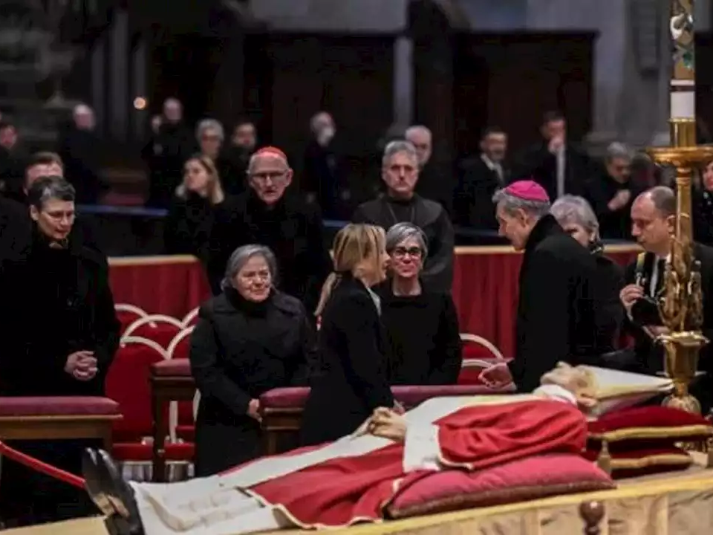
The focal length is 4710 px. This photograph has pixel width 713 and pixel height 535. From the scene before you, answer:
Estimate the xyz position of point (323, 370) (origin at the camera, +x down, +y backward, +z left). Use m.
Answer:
(0.39, -17.83, 0.12)

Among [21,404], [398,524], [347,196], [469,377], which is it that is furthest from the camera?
[347,196]

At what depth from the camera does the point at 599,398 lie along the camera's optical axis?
1536 cm

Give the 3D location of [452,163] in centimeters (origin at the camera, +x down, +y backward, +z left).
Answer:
(-98, -4465, -91)

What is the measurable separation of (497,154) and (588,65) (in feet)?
27.9

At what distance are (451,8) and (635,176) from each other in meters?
8.73

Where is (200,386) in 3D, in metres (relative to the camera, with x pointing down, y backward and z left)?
(0.50, -19.90, 0.66)

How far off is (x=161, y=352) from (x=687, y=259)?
23.1 ft

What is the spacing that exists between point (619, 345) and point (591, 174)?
14.1 meters

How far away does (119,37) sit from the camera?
1952 inches

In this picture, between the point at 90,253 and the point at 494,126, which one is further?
the point at 494,126

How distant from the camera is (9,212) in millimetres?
22642

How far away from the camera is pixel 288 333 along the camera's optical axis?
20113mm

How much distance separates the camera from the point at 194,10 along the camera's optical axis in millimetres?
48299

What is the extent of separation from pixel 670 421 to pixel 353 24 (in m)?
32.9

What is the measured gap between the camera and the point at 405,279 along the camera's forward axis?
19780mm

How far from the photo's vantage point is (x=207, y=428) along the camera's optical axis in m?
20.1

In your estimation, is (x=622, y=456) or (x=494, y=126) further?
(x=494, y=126)

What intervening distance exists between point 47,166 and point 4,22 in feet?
82.6

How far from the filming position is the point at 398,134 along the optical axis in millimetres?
45529

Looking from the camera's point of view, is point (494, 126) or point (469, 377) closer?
point (469, 377)

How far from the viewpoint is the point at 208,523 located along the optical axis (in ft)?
45.6

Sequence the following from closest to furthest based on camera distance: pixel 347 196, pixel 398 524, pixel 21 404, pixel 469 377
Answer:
1. pixel 398 524
2. pixel 21 404
3. pixel 469 377
4. pixel 347 196
